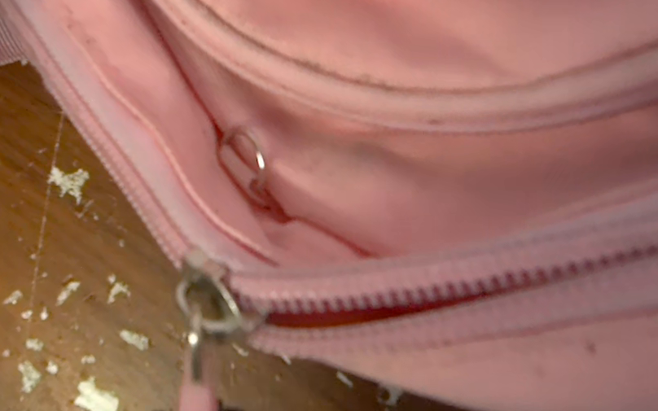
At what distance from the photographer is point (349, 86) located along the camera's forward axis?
11.7 cm

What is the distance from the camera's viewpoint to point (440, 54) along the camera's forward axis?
4.52 inches

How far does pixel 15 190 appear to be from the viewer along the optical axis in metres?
0.173

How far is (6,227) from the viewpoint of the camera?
0.170 meters

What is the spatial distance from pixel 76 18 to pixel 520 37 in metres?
0.093

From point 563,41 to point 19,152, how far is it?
0.531ft

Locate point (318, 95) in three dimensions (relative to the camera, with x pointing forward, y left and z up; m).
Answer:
(0.119, 0.003, 0.022)

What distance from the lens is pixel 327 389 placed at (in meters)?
0.175

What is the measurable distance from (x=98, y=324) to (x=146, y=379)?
0.022 m

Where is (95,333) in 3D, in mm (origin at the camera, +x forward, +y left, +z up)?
(169, 74, -39)

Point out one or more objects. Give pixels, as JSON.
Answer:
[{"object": "slider", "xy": [208, 303]}]

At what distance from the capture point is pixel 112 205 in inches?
6.83

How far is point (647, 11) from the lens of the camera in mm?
110

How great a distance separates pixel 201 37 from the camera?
0.398 ft

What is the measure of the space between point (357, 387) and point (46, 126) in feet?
0.421
